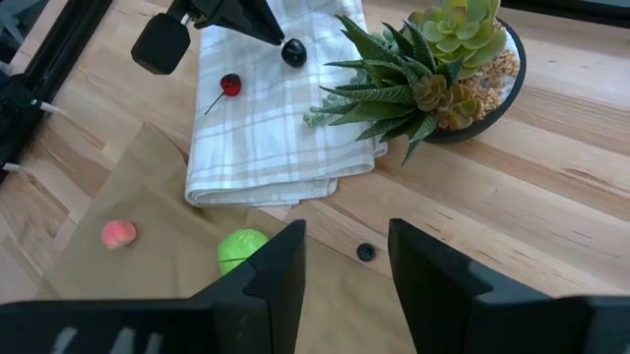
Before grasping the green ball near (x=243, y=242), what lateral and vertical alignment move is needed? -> left: 7.7 centimetres; down: 9.6 centimetres
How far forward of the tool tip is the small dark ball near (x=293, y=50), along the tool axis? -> approx. 23.7 centimetres
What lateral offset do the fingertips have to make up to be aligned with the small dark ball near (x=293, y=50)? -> left: 3.6 centimetres
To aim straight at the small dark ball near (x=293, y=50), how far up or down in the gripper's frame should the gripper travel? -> up: 6.2 centimetres
